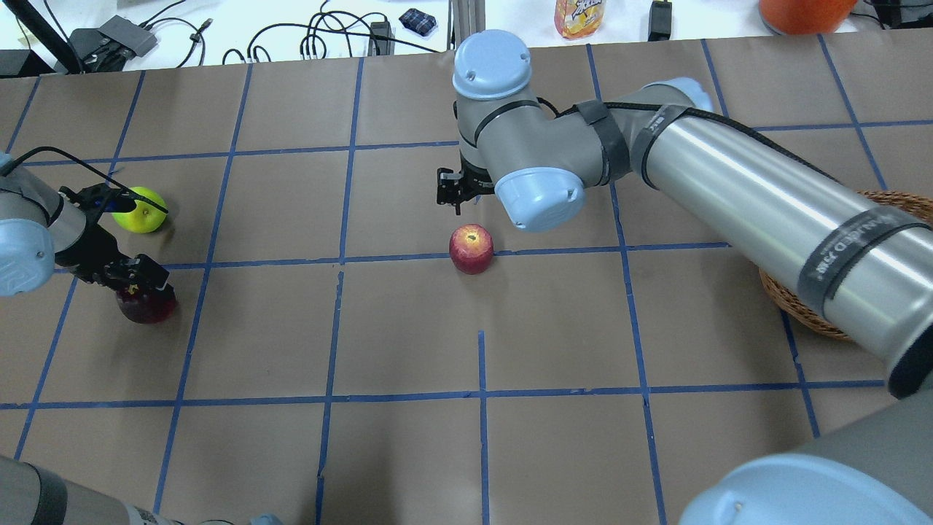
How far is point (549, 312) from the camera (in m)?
0.833
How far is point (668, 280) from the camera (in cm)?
84.6
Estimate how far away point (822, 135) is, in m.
0.944
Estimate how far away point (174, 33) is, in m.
1.269
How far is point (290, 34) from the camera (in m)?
1.236
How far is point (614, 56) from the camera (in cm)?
104.5
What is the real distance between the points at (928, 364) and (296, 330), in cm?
78.7
